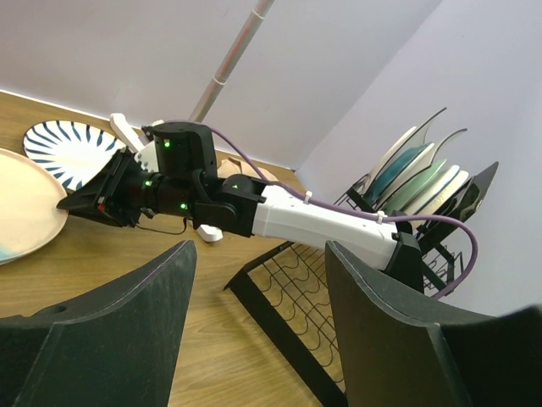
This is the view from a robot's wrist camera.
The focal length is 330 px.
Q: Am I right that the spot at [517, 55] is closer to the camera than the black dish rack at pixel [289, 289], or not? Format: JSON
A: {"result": false}
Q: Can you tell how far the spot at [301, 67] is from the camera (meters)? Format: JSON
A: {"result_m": 0.885}
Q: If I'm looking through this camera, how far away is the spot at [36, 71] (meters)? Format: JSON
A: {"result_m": 0.621}
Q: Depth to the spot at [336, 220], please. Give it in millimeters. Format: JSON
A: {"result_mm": 410}
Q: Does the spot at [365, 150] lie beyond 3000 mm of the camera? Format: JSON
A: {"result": false}
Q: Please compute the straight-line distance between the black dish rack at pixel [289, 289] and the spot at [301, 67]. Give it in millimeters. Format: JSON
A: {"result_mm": 581}
